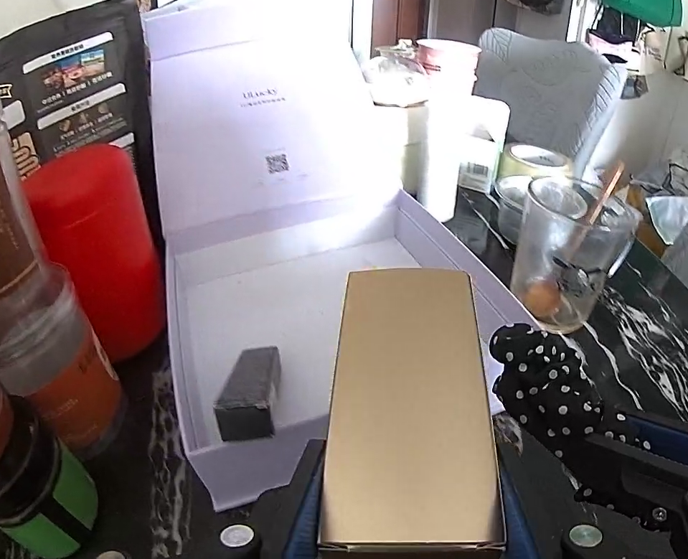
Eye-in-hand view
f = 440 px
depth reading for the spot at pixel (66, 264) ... 254 mm
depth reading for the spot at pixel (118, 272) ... 285 mm
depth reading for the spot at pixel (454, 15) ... 2959 mm
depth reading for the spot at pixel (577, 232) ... 267 mm
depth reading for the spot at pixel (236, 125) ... 401 mm
